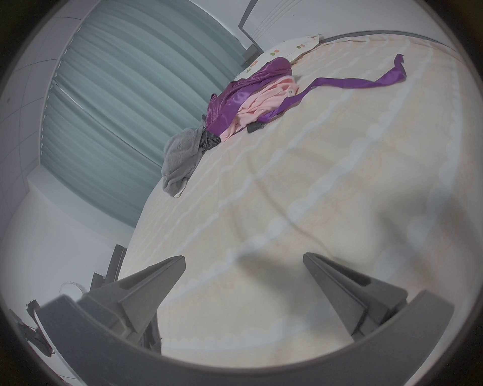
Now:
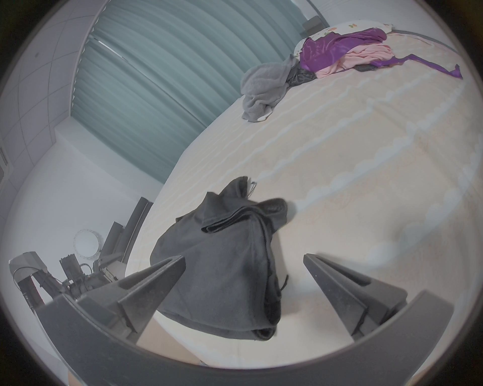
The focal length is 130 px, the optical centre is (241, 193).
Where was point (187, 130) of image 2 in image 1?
[148, 173]
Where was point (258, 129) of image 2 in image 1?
[173, 208]
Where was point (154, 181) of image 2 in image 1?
[126, 226]
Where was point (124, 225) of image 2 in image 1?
[104, 275]
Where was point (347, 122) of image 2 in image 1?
[202, 229]
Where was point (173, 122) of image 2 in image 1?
[134, 169]
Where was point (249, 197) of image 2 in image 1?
hidden
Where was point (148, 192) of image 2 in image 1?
[121, 238]
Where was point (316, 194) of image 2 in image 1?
[175, 294]
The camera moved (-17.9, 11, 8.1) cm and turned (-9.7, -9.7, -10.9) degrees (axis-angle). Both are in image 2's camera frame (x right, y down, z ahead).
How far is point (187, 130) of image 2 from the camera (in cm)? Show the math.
Same point in image 1: (148, 173)
Lens distortion: too large to triangulate
Estimated depth ≈ 155.6 cm
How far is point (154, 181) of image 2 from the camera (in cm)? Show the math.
Same point in image 1: (126, 226)
Lens distortion: too large to triangulate
Estimated depth ≈ 230.2 cm
